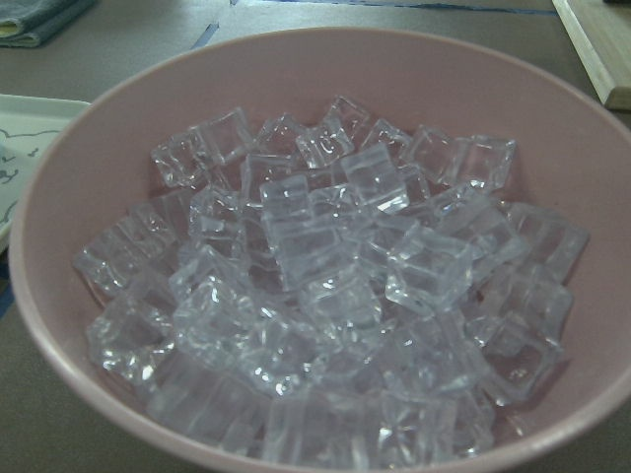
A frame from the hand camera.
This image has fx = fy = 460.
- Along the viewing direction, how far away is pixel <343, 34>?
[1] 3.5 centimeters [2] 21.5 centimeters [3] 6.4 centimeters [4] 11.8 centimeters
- [2]
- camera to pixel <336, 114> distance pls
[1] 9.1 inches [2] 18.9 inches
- [1]
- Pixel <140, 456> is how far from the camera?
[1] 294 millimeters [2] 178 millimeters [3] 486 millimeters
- [2]
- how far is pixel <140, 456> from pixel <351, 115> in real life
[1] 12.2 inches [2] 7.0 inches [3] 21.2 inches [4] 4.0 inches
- [2]
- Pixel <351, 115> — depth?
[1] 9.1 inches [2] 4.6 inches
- [1]
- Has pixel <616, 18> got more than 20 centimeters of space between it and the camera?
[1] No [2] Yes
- [2]
